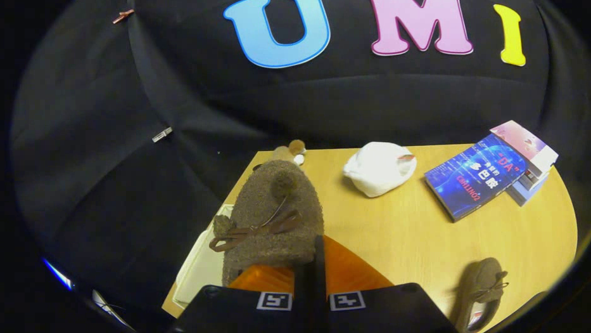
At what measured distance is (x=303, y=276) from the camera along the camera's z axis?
95mm

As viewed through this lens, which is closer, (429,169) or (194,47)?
(429,169)

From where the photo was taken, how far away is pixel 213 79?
703 millimetres

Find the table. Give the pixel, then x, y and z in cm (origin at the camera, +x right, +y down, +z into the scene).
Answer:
(410, 233), at (25.1, 17.8, 39.3)

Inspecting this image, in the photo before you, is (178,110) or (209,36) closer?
(209,36)

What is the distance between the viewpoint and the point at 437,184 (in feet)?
1.413

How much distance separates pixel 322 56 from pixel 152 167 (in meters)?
0.831

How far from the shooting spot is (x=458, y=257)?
29.4 cm

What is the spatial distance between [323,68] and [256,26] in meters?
0.281

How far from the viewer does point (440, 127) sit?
1.981 feet

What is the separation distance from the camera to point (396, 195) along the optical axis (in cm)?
49.4

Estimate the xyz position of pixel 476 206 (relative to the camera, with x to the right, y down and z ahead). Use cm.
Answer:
(40.0, 11.4, 32.9)

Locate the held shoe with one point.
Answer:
[273,215]

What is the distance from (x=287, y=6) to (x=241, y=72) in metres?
0.314

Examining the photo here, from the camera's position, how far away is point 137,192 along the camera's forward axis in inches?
26.50

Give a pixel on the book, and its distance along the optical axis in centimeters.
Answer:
(476, 176), 37.1 centimeters

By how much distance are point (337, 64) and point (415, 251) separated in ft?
2.031

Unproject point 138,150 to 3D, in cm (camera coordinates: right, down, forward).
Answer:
(-67.7, -6.2, 70.3)

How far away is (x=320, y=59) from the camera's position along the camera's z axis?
0.558 meters

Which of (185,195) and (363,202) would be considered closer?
(363,202)
